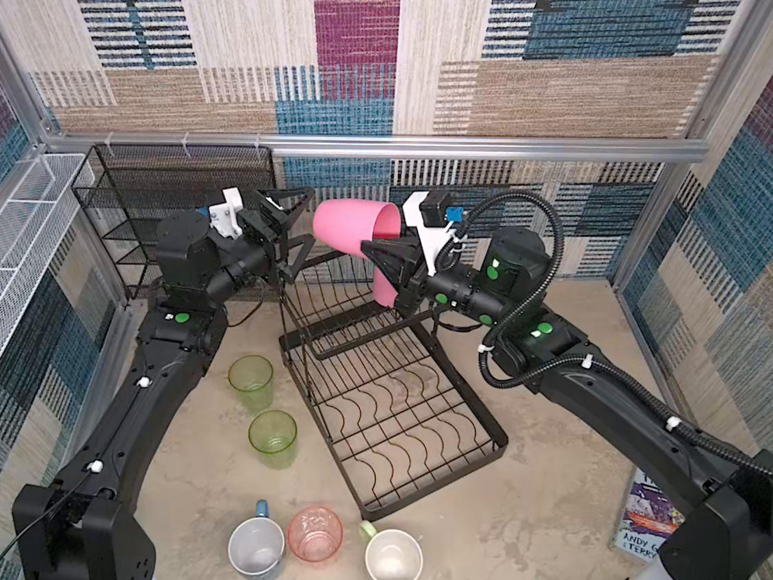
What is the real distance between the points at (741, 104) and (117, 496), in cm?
109.5
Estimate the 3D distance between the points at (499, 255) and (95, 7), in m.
0.735
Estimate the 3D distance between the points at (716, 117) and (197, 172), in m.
0.968
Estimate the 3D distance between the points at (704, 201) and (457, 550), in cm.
78.6
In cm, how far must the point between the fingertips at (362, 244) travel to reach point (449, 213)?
14.4
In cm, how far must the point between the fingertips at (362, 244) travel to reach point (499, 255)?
19.7
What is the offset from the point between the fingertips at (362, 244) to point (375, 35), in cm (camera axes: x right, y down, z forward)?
2.3, -36.4, 16.3
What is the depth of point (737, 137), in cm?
88.5
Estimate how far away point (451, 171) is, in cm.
105.4
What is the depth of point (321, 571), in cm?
82.9
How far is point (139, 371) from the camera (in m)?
0.532
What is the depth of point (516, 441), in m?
0.981
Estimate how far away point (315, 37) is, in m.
0.834
